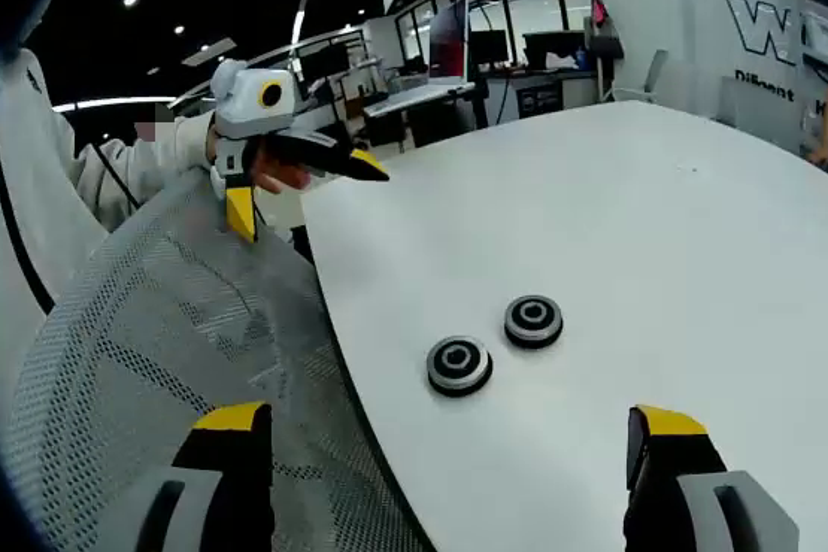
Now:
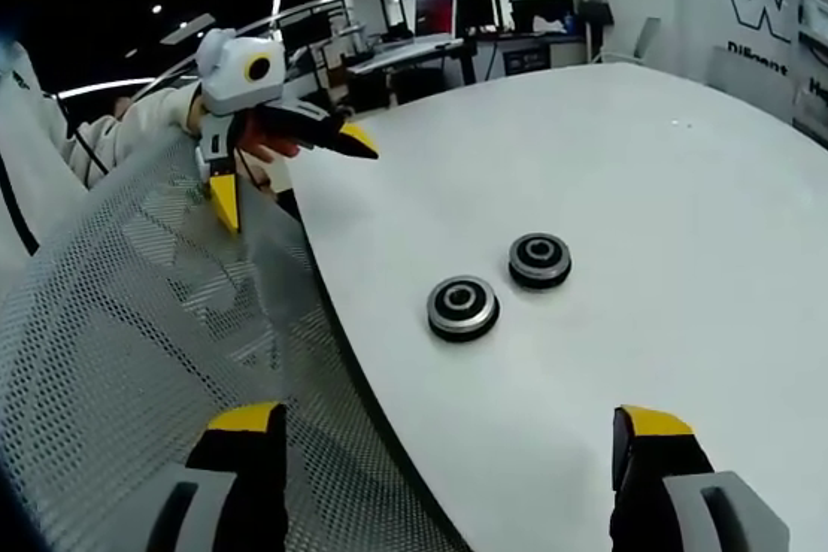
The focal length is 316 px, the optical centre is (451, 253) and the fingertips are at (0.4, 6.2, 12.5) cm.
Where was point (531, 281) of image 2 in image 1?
[525, 342]
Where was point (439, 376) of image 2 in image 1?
[438, 427]
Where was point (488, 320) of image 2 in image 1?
[483, 376]
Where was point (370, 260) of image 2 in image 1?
[377, 310]
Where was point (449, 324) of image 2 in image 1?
[447, 381]
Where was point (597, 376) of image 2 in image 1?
[591, 420]
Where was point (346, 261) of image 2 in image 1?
[357, 309]
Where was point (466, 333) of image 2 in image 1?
[462, 389]
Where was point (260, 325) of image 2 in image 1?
[270, 354]
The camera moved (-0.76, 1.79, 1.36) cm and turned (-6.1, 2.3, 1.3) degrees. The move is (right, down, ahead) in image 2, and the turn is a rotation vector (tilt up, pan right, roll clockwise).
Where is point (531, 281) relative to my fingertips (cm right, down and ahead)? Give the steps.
In image 1: (525, 342)
Lens distortion: too large to triangulate
Depth ≈ 20.2 cm
Right of the camera ≈ 5.3 cm
Down from the camera ≈ 1.8 cm
Offset = (right, down, depth) - fingertips = (5.3, 1.8, 20.2) - (0.4, 6.2, 12.5) = (4.9, -4.4, 7.7) cm
Between the fingers? no
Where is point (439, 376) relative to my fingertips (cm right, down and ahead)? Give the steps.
In image 1: (438, 427)
Lens distortion: too large to triangulate
Depth ≈ 17.4 cm
Right of the camera ≈ -0.7 cm
Down from the camera ≈ 7.2 cm
Offset = (right, down, depth) - fingertips = (-0.7, 7.2, 17.4) - (0.4, 6.2, 12.5) = (-1.1, 1.0, 4.9) cm
Between the fingers? no
